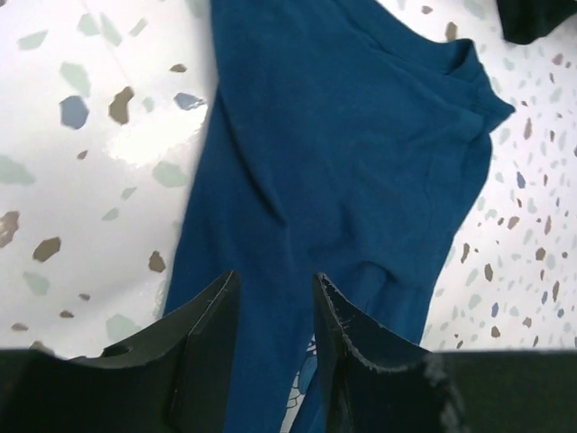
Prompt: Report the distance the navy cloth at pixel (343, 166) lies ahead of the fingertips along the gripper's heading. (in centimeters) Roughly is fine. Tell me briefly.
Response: About 11 centimetres along the axis.

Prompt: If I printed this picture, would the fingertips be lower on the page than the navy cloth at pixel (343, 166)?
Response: Yes.

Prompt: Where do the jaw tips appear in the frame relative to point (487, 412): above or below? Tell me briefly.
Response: In the frame, the jaw tips are above point (487, 412).

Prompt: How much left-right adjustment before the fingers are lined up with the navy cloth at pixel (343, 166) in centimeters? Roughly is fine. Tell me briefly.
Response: Close to 4 centimetres right.

